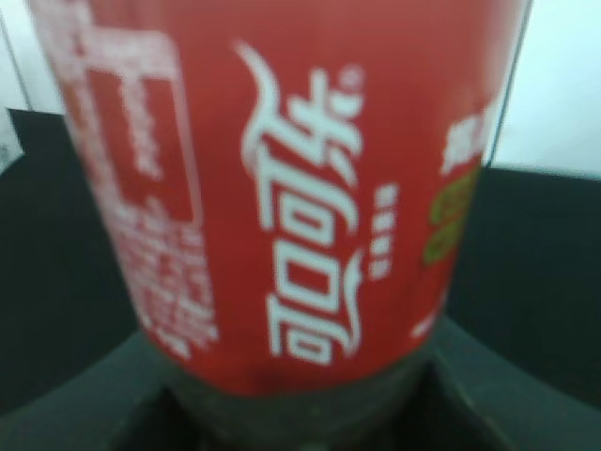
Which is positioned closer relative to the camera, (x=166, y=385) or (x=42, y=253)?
(x=166, y=385)

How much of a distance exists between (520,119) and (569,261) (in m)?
0.12

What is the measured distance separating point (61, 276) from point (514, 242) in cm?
28.2

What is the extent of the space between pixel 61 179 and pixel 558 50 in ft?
1.26

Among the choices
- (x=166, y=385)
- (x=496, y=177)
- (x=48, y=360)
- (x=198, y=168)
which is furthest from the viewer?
(x=496, y=177)

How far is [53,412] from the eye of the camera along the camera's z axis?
0.06 m

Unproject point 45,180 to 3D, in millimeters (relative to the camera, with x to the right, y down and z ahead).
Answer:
(-210, -22, 379)

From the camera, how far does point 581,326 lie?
0.24m

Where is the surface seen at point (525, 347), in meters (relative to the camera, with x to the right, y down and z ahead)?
(0.109, 0.068, 0.228)

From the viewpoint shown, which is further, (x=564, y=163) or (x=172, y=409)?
(x=564, y=163)

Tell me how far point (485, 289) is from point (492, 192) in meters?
0.10

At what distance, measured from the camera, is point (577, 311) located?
0.805ft

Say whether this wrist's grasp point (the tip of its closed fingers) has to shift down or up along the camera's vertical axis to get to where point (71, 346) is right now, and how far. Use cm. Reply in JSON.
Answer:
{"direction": "down", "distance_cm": 4.8}

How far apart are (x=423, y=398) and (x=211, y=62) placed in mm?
64

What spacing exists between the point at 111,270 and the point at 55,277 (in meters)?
0.03

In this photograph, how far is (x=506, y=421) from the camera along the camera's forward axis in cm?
5.9

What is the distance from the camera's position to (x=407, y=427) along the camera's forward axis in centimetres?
8.9

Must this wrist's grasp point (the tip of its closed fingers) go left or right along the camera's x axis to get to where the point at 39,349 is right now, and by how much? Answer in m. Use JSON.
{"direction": "left", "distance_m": 0.138}

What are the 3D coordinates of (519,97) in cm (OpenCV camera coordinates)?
(15.6, -8.0, 33.3)

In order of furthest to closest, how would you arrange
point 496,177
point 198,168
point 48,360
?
point 496,177 > point 48,360 > point 198,168

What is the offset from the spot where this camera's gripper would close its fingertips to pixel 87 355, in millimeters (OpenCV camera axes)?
(-111, 51, 121)

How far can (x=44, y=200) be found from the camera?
35.7 cm

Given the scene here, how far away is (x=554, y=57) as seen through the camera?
0.32 m

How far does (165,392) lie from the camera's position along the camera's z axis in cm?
7.0

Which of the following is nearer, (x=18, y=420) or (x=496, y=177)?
(x=18, y=420)

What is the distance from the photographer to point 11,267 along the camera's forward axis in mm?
300

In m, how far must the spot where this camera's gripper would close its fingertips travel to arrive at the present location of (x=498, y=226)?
0.22
